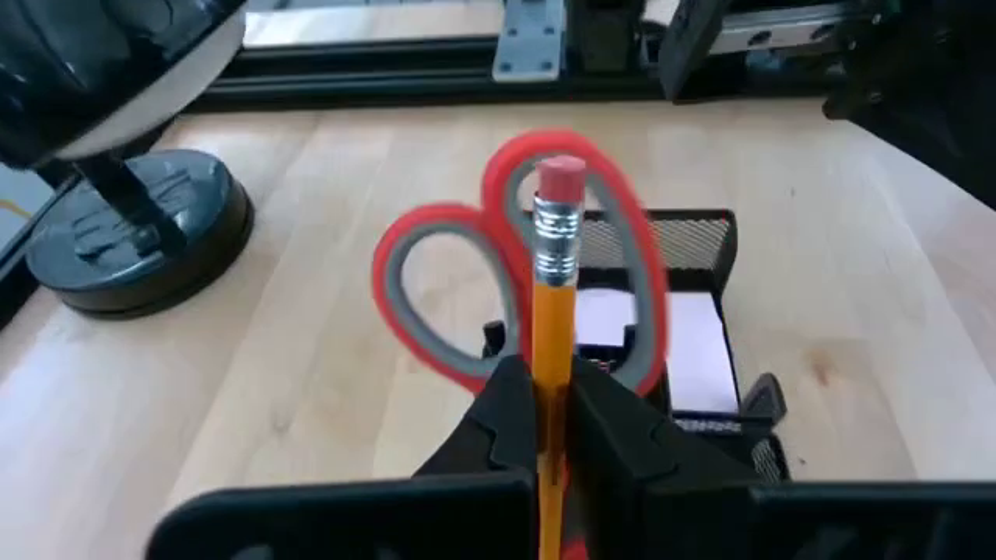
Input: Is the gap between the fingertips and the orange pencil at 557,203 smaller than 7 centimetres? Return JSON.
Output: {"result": true}
